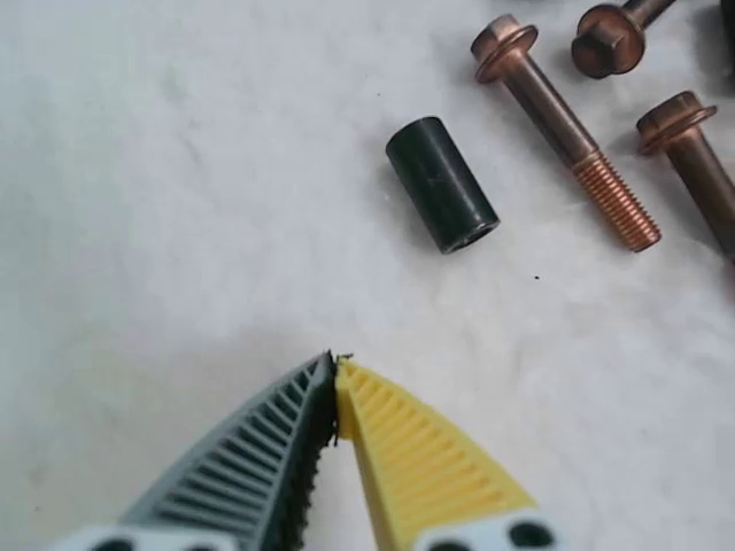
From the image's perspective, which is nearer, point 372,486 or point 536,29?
point 372,486

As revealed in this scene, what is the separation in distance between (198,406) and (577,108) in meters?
0.137

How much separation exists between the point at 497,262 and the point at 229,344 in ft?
0.261

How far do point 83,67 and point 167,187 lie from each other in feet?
0.174

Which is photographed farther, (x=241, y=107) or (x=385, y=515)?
(x=241, y=107)

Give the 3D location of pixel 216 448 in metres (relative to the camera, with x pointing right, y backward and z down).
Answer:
(-0.029, -0.097, 0.032)

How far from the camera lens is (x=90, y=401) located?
0.490 ft

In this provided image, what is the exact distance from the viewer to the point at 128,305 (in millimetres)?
153

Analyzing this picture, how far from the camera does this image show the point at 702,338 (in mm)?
136

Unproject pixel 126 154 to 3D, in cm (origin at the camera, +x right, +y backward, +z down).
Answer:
(-7.5, -16.2, -3.9)

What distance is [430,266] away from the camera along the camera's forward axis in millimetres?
146

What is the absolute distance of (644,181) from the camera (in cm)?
14.4

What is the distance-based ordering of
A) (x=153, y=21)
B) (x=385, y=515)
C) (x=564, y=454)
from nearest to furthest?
(x=385, y=515) → (x=564, y=454) → (x=153, y=21)

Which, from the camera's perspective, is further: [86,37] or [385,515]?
[86,37]

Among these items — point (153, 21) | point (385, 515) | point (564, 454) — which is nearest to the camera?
point (385, 515)

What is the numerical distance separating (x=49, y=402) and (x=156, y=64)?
4.26 inches

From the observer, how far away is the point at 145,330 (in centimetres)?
15.1

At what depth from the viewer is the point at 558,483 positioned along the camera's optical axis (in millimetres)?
133

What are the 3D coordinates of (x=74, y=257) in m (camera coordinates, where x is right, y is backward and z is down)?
(-0.089, -0.157, -0.007)

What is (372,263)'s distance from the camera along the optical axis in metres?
0.148

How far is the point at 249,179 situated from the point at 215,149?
1.5cm

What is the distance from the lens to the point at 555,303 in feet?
0.461
